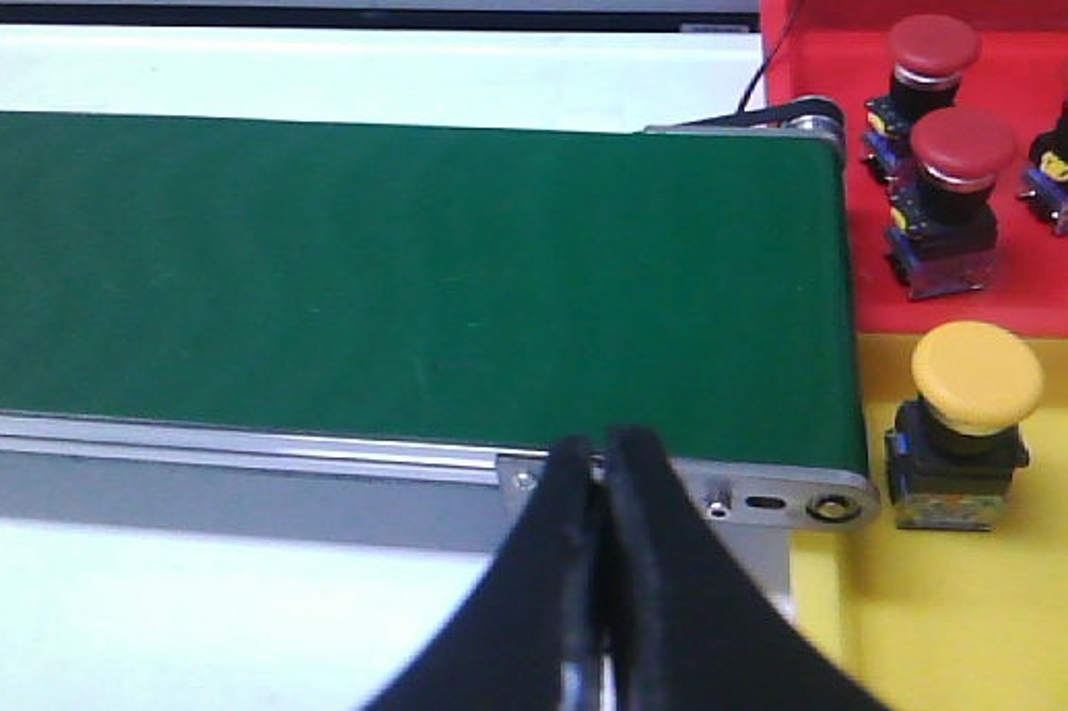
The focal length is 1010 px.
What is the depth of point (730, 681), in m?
0.068
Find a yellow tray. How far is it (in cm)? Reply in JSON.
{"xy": [986, 635], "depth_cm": 32.6}
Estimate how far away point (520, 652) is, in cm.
7.2
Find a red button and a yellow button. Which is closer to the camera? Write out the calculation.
Red button: pixel (932, 44), depth ≈ 42.1 cm
Yellow button: pixel (978, 374), depth ≈ 30.4 cm
Comparison: 30.4 < 42.1
Answer: yellow button
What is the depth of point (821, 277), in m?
0.348
